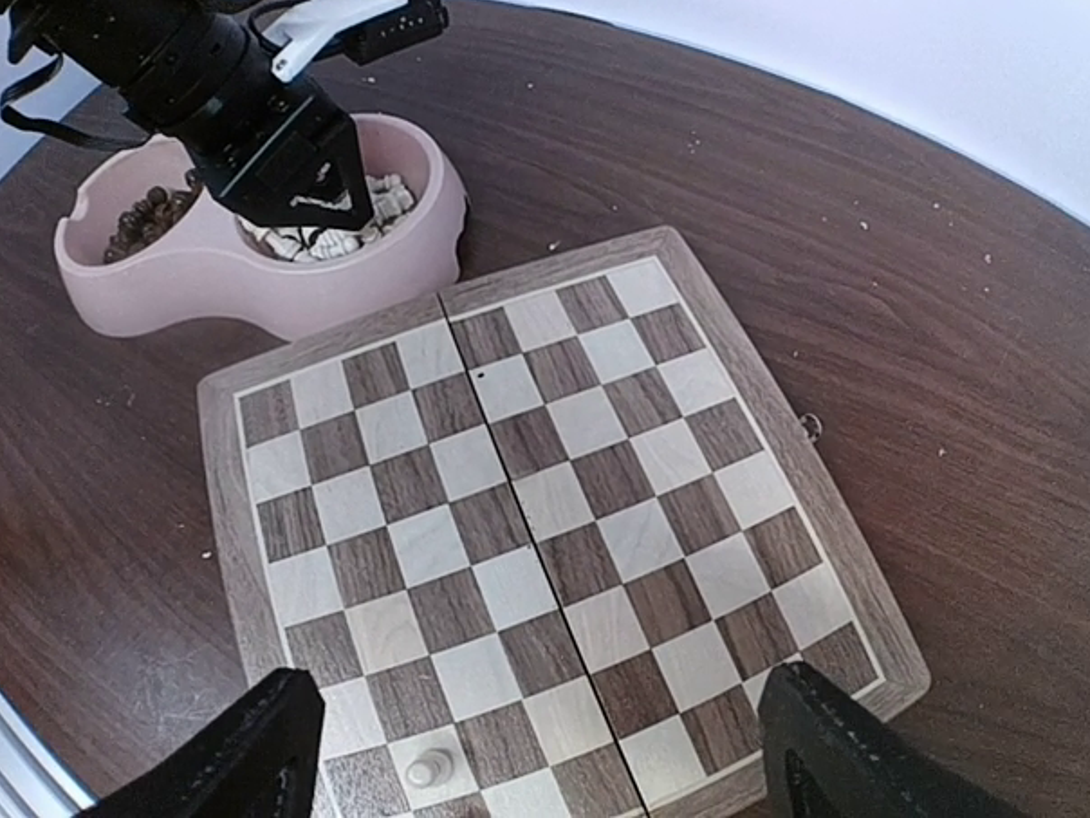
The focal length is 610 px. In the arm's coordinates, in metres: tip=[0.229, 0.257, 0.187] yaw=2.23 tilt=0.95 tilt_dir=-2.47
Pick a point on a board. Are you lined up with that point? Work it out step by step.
Board: pixel (529, 506)
Spot straight below the gripper: (553, 708)
Offset right in the image ≈ -0.008 m
Offset up in the image ≈ 0.089 m
Image right, in the arm's axes = (cos(yaw), sin(yaw)) = (cos(2.23), sin(2.23)) = (-0.612, 0.790)
Image up, in the arm's axes = (-sin(yaw), cos(yaw)) = (-0.790, -0.612)
Move = offset right × image right + offset up × image up = -0.008 × (-0.612, 0.790) + 0.089 × (-0.790, -0.612) = (-0.065, -0.061) m
Goal = tip + move = (0.229, 0.257) + (-0.065, -0.061) = (0.164, 0.196) m
Distance to move = √((-0.065)² + (-0.061)²) = 0.089 m
Lined up (within 0.02 m)? 0.089 ≥ 0.02, so no
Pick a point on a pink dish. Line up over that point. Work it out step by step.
Pink dish: pixel (201, 271)
Spot straight below the gripper: (553, 708)
Offset right in the image ≈ -0.200 m
Offset up in the image ≈ 0.223 m
Image right, in the arm's axes = (cos(yaw), sin(yaw)) = (cos(2.23), sin(2.23)) = (-0.612, 0.790)
Image up, in the arm's axes = (-sin(yaw), cos(yaw)) = (-0.790, -0.612)
Move = offset right × image right + offset up × image up = -0.200 × (-0.612, 0.790) + 0.223 × (-0.790, -0.612) = (-0.054, -0.294) m
Goal = tip + move = (0.229, 0.257) + (-0.054, -0.294) = (0.175, -0.037) m
Distance to move = √((-0.054)² + (-0.294)²) = 0.299 m
Lined up before the move (within 0.02 m)? 0.299 ≥ 0.02, so no
